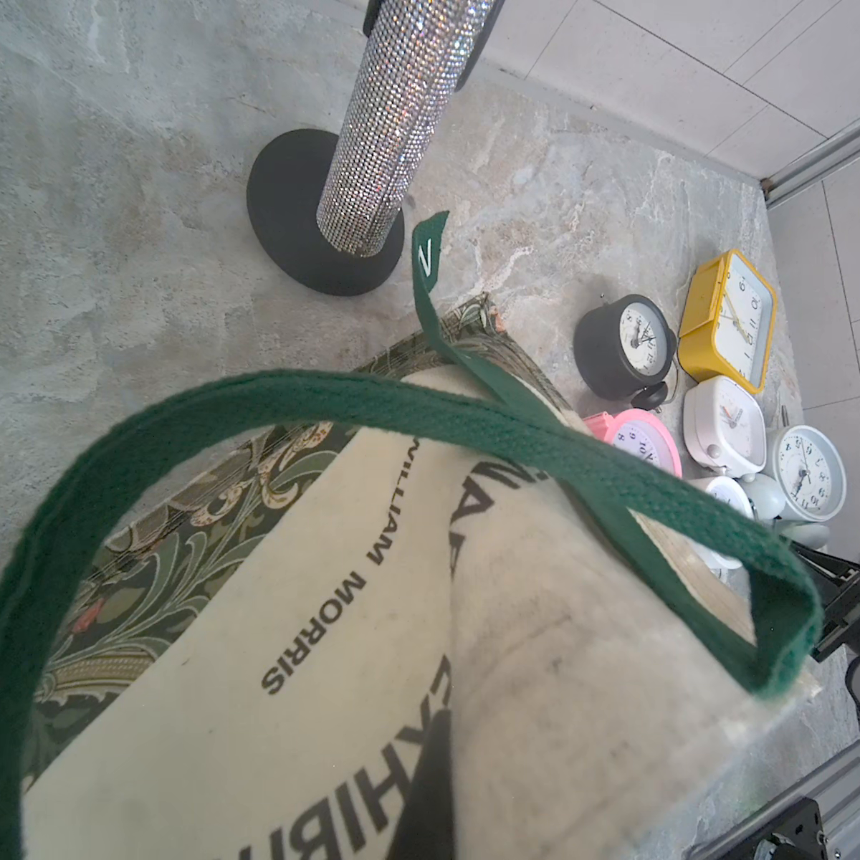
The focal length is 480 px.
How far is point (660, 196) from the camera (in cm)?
56.8
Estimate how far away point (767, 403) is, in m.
0.629
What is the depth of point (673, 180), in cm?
58.6
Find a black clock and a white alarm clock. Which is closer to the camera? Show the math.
Black clock: at (626, 342), depth: about 45.0 cm
White alarm clock: at (722, 416), depth: about 50.7 cm
Comparison: 45.0 < 50.7
Closer to the camera: black clock
